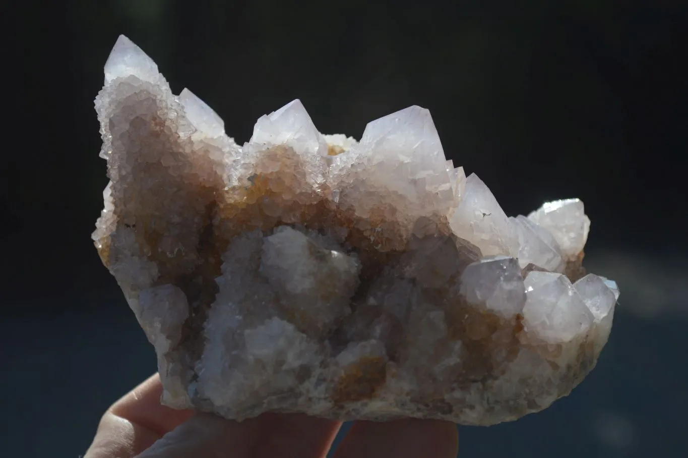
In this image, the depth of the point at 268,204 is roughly 7.5 in.
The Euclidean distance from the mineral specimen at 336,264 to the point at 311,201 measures 0.6 in.
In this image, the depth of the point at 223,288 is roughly 7.5 in.
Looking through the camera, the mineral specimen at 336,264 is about 7.2 in away.
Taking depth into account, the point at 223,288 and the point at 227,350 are 0.6 in apart.
